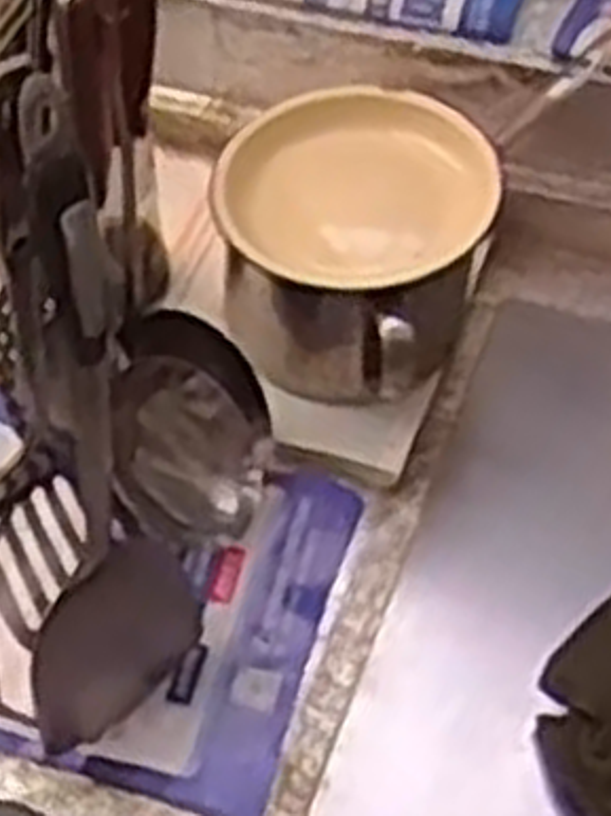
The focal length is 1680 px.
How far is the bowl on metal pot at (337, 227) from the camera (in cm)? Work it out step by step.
Edge pixels: (355, 86), (355, 405)
True span ~ 17.4 cm
Span in the image = 405 - 86 = 319 px
Distance from the camera = focal length * true span / span in the image = 1680 * 17.4 / 319 = 91.6 cm
